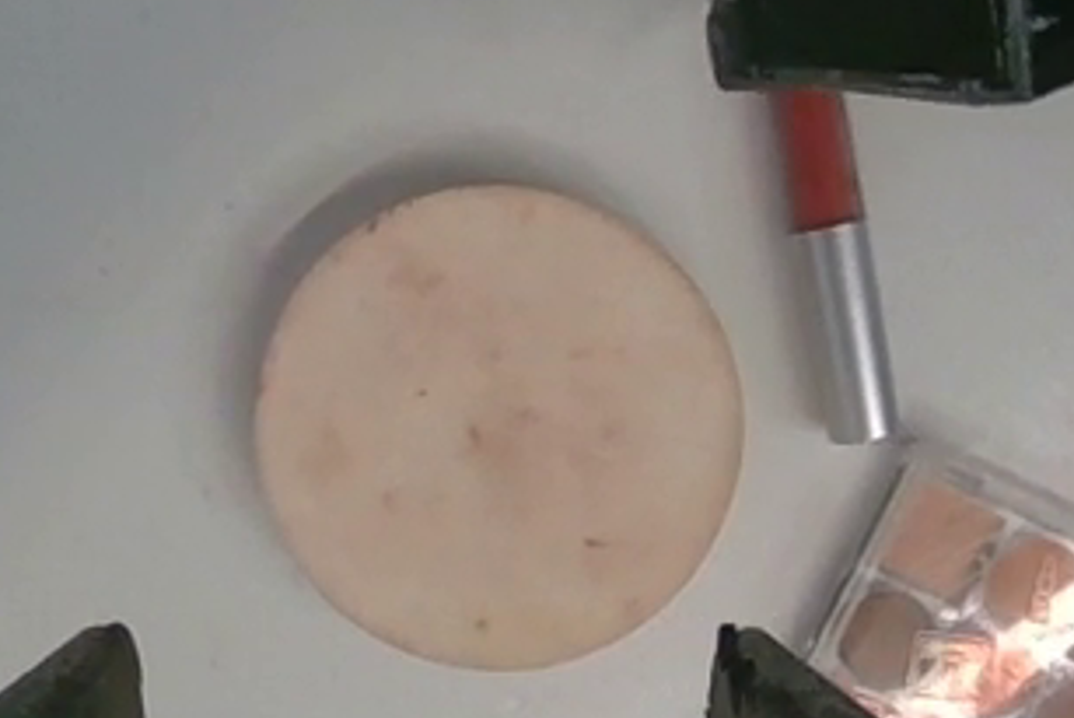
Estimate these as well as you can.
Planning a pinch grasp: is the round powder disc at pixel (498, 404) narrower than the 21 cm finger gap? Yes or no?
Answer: Yes.
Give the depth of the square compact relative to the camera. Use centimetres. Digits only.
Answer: 28.8
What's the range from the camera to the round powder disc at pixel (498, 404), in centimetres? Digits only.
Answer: 27.6
